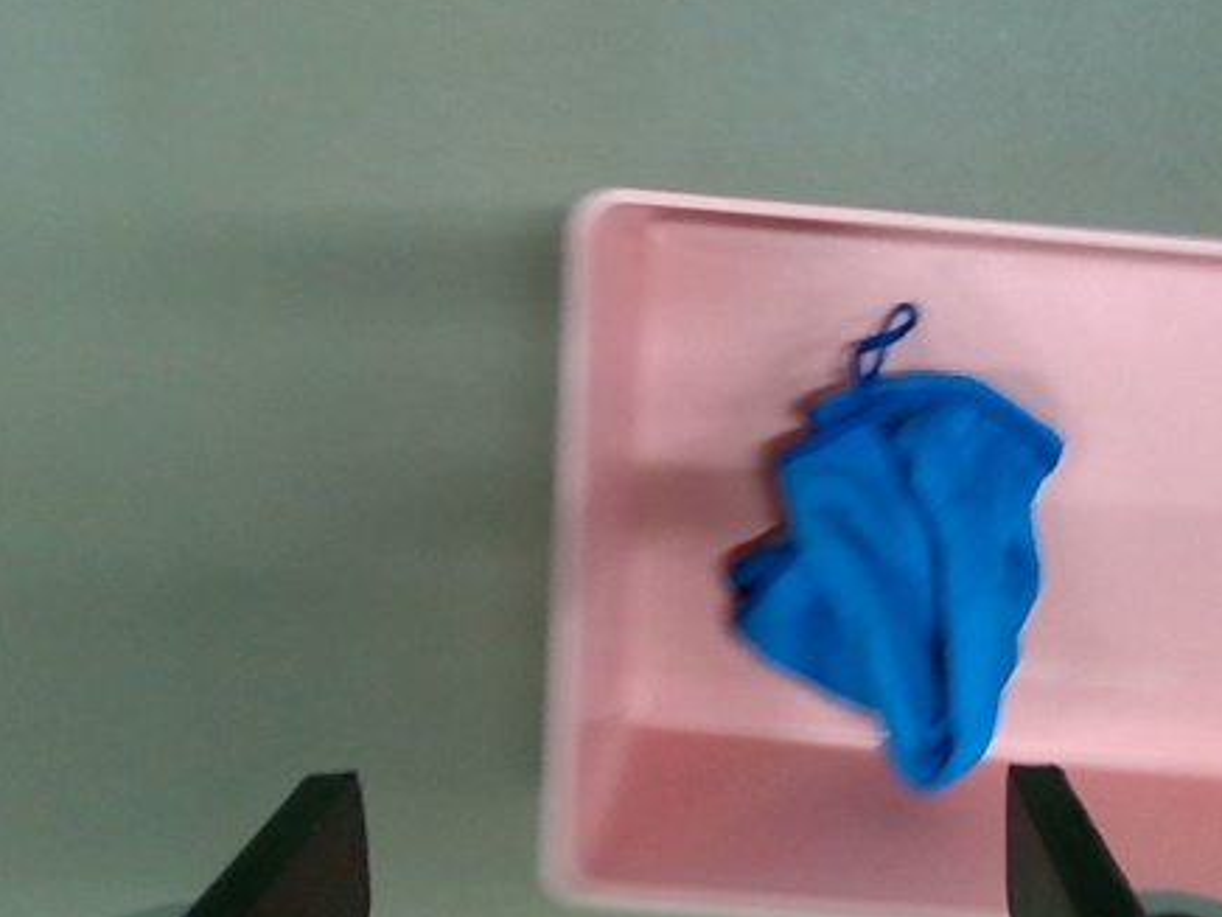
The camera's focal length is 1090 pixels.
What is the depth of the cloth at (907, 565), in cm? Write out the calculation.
Actual size: about 13.3 cm
Opposite edges: (808, 681), (1033, 420)
Size in the image = sqrt((1033 - 808)^2 + (681 - 420)^2) = 345 px
Distance from the camera = focal length * actual size / size in the image = 1090 * 13.3 / 345 = 42.0 cm
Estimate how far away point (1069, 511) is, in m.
0.429
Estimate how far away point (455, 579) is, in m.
0.447
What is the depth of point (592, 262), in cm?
33.1
